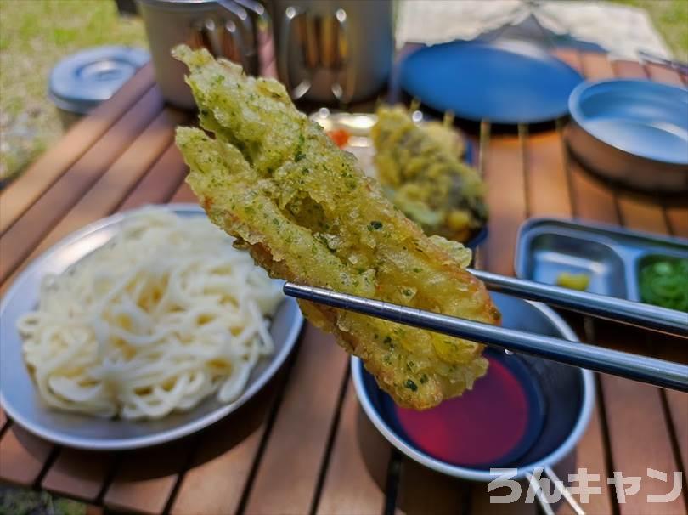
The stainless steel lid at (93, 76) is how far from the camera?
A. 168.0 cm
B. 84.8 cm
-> B
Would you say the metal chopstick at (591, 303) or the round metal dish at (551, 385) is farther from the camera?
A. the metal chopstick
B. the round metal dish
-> B
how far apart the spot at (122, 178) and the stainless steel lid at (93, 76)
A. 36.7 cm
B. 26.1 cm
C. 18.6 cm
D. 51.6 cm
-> B
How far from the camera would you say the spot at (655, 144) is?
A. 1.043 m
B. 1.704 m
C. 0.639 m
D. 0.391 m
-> C
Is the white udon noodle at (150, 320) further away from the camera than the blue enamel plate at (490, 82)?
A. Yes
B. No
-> B
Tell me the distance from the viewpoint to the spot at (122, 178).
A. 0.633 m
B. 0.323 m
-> A
